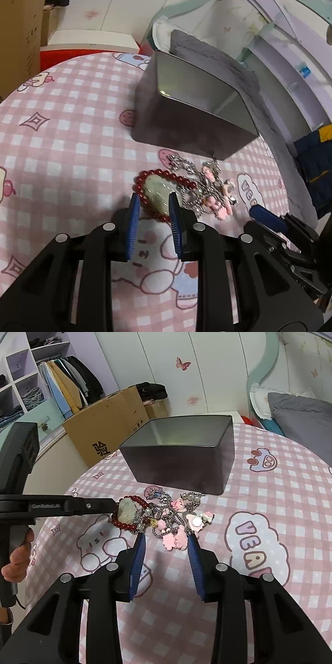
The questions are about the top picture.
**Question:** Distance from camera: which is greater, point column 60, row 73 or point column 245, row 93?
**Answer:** Point column 245, row 93

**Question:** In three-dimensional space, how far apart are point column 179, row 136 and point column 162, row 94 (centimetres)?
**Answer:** 6 cm

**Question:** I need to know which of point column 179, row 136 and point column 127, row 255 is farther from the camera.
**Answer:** Point column 179, row 136

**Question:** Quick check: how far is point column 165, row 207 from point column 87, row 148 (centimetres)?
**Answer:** 9 cm

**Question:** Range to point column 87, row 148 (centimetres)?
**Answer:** 13 cm

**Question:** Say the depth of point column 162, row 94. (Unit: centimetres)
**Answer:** 11 cm

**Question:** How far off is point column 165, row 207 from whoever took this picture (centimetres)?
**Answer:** 14 cm

